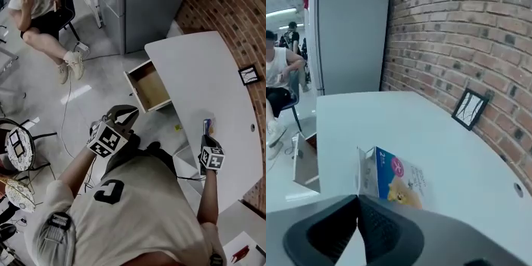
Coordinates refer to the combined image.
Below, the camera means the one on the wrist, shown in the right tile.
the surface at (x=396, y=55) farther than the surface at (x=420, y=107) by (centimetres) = 25.4
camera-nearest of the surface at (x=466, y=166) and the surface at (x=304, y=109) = surface at (x=466, y=166)
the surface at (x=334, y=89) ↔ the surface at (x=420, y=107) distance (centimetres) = 67.4
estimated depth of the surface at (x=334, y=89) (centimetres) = 78.5
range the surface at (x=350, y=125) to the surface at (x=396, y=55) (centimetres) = 79.2
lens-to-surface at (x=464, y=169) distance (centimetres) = 32.2
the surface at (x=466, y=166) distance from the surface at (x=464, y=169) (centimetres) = 1.7
